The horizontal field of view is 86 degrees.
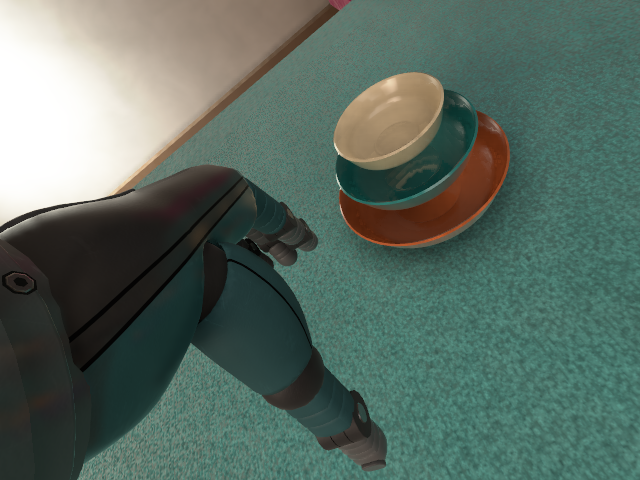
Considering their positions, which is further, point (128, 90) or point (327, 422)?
point (128, 90)

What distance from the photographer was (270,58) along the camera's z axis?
254.1 centimetres

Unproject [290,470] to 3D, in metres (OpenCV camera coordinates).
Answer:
(-0.030, 0.232, 0.347)

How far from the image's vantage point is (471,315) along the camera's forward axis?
1.077 feet

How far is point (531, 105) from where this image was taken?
0.407 metres

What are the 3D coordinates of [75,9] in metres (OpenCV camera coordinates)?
(-1.477, -1.393, 2.089)

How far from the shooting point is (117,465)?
0.477 meters

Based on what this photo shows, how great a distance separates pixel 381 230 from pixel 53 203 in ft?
11.063

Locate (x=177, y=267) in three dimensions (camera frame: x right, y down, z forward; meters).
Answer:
(-0.030, 0.006, 0.072)

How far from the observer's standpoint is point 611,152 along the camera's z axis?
13.12 inches

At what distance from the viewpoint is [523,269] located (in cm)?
32.4

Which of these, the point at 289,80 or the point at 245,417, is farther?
the point at 289,80

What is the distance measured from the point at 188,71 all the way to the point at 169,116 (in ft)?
1.247

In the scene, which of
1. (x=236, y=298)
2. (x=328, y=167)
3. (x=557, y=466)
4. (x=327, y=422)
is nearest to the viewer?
(x=236, y=298)

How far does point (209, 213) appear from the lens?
0.096 m

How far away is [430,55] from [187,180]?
569 millimetres

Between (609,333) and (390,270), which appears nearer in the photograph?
(609,333)

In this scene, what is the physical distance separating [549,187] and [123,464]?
24.70 inches

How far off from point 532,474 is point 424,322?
0.140 metres

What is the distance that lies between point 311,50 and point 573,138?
1.998 feet

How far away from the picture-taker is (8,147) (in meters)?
2.492

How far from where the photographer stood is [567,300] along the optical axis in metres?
0.294

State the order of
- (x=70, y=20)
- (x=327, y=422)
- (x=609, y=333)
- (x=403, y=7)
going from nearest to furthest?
(x=327, y=422)
(x=609, y=333)
(x=403, y=7)
(x=70, y=20)
